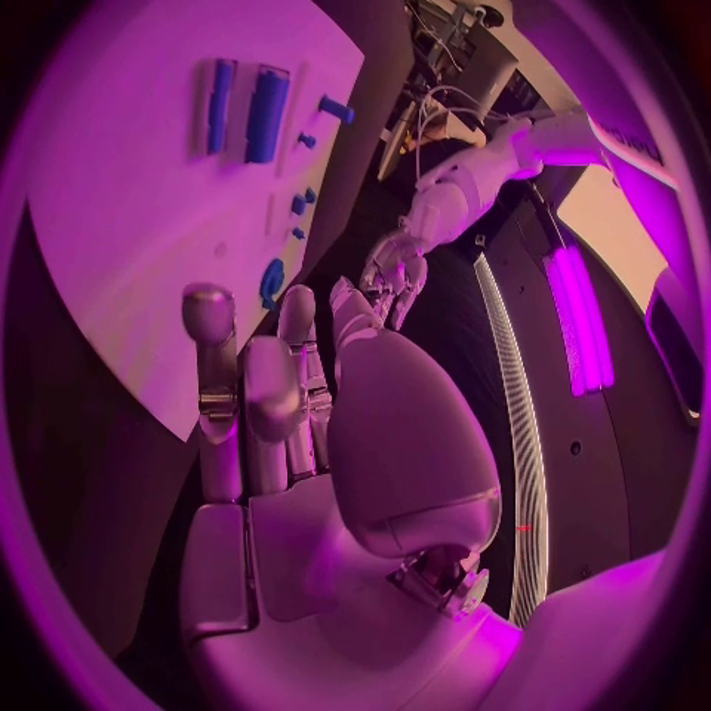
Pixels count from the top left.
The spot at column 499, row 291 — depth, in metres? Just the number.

2.114

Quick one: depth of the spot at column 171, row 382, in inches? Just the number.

6.4

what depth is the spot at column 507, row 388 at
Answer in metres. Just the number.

1.664

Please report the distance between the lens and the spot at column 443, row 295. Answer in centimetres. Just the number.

174.6

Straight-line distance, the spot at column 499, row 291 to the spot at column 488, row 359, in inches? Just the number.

38.5

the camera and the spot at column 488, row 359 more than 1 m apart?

yes

